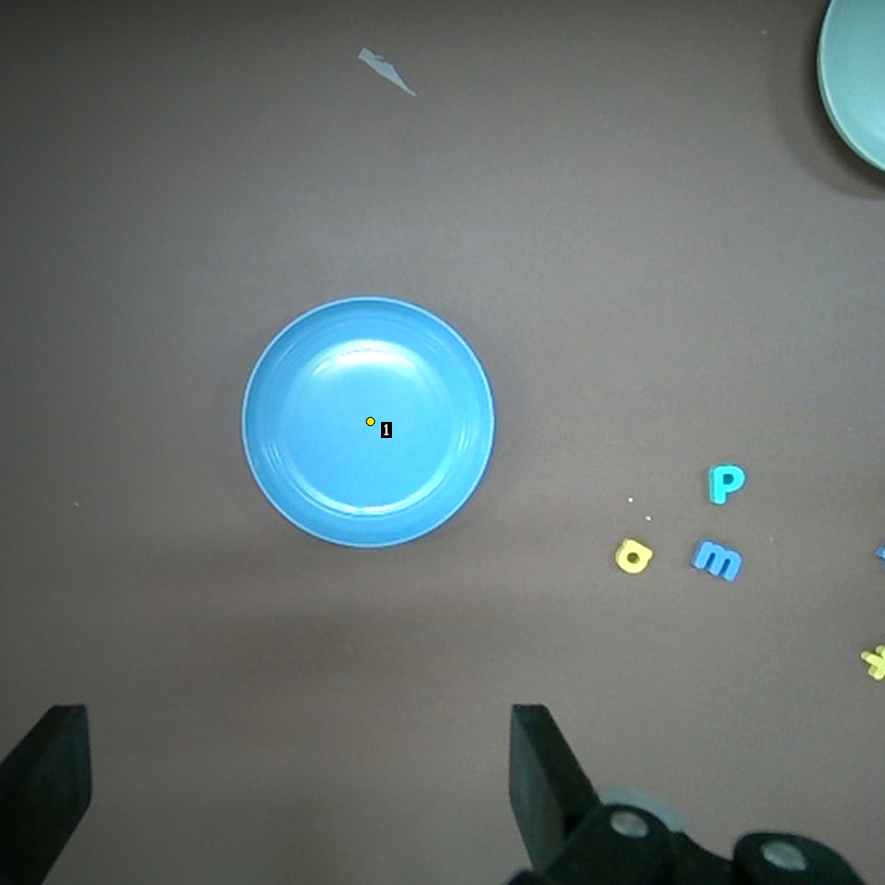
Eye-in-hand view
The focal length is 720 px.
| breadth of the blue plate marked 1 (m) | 0.198 |
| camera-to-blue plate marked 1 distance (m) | 0.579 |
